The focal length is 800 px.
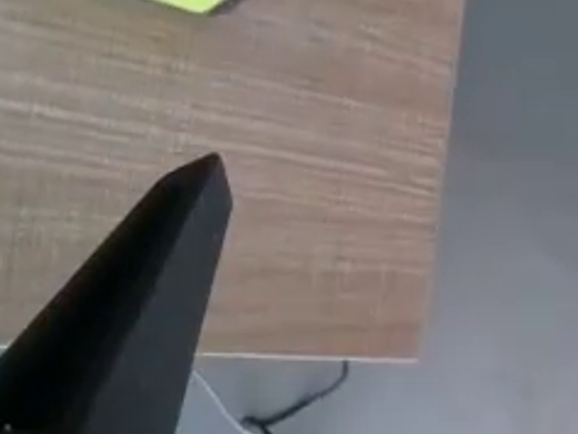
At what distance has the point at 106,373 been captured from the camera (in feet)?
0.295

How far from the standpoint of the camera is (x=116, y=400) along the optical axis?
0.092 m

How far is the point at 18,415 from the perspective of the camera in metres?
0.087

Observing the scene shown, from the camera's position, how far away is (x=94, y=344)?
0.095 meters
